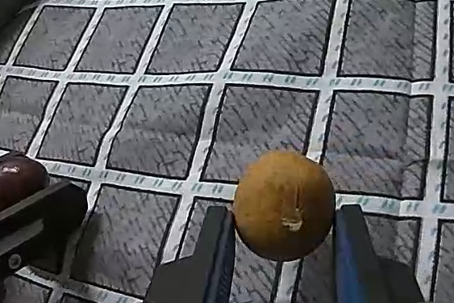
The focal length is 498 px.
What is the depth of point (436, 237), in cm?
13.2
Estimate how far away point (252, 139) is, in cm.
16.6
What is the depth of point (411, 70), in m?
0.165
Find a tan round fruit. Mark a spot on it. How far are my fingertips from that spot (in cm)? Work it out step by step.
Where the fingertips would meet: at (284, 235), depth ≈ 12.9 cm
Tan round fruit: at (283, 205), depth ≈ 10.9 cm
Ahead = object depth - fingertip depth = 10.9 - 12.9 = -2.0 cm
Right of the fingertips ≈ 0.0 cm
Down from the fingertips ≈ -1.3 cm
Distance = √(ahead² + right² + down²) = √((-2.0)² + 0.0² + (-1.3)²) = 2.4 cm
